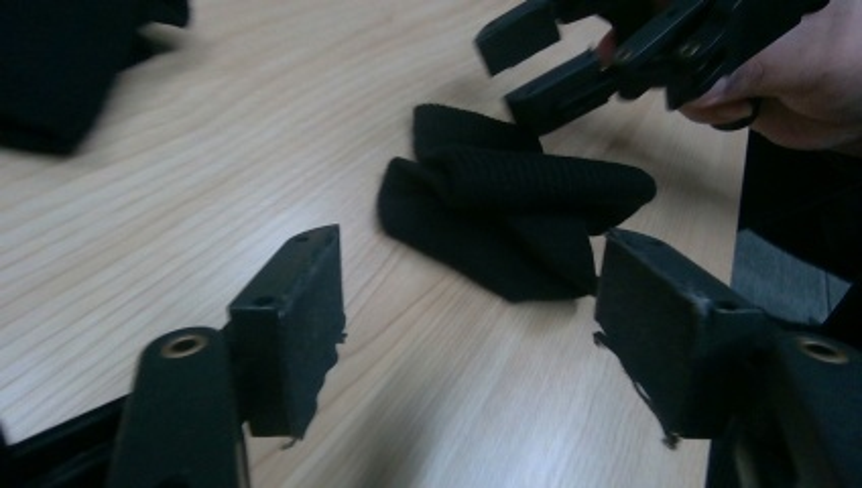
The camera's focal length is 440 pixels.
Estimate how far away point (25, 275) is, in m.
0.13
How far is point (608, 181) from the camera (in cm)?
18.2
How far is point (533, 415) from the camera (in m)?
0.15
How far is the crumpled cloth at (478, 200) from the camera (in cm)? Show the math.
Real size ≈ 9.2 cm
Edge pixels: (388, 168), (587, 239)
Size in pixels = √((587 − 388)² + (239 − 168)²) = 211 px
Distance from the camera = focal length × real size / size in pixels = 440 × 9.2 / 211 = 19.2 cm
